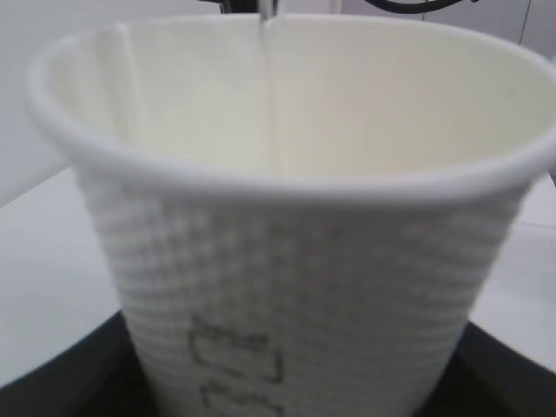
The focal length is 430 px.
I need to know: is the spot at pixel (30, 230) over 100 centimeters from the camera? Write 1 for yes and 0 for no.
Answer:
0
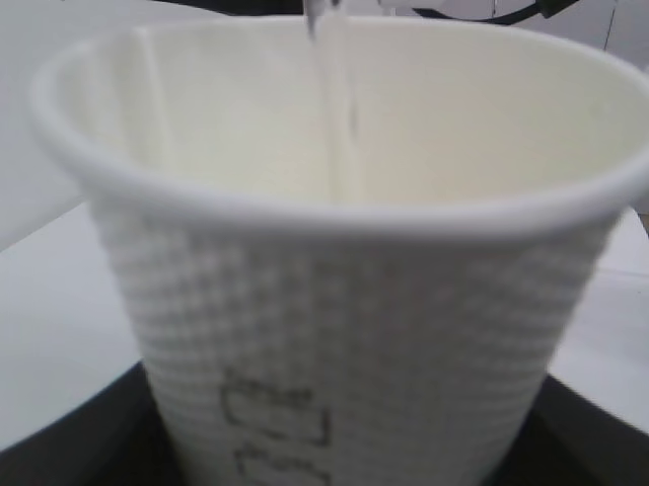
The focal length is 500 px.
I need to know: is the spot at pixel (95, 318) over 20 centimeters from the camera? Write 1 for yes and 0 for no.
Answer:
1
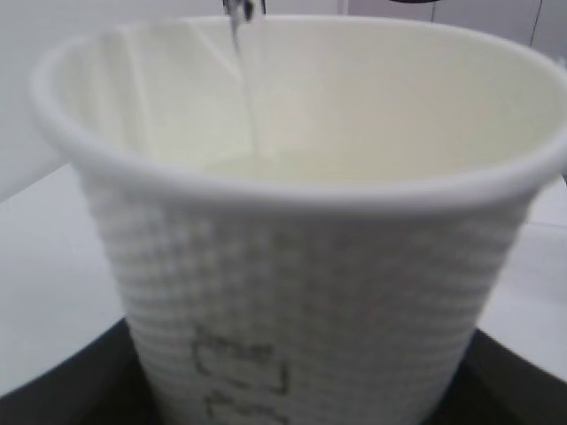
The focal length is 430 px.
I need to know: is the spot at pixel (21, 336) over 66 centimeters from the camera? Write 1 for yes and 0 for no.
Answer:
0
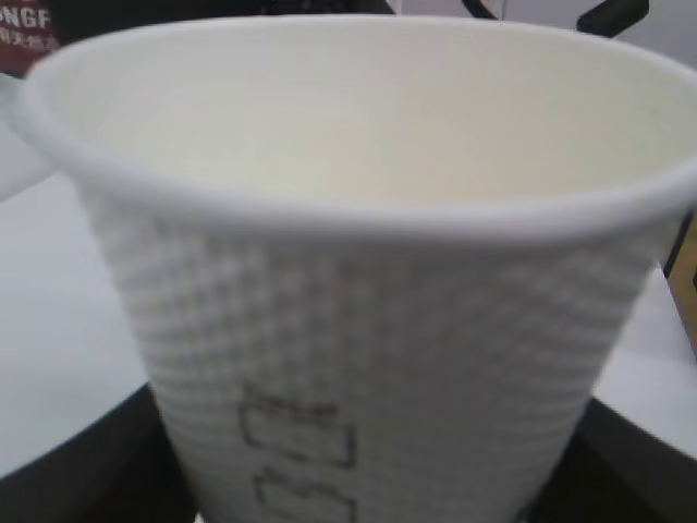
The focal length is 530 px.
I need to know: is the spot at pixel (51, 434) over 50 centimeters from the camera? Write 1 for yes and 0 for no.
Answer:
0
